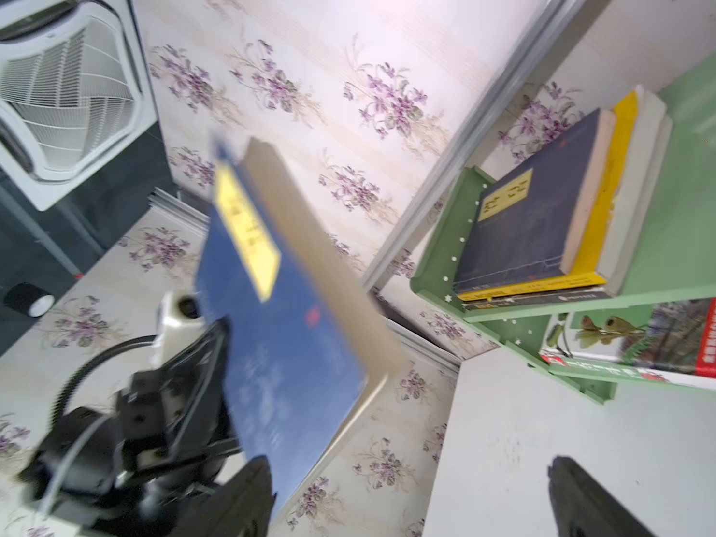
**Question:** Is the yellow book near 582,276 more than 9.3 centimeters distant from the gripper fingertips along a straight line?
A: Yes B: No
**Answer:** A

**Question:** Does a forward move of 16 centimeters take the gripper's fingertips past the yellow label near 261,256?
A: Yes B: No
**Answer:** A

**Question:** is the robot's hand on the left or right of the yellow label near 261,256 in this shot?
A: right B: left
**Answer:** A

